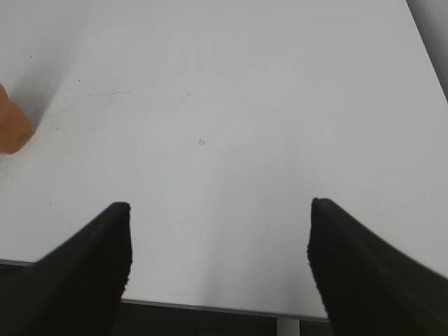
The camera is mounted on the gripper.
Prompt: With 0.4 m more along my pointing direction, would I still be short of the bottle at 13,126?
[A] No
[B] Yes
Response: A

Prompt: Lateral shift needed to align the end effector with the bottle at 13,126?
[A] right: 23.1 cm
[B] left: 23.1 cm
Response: B

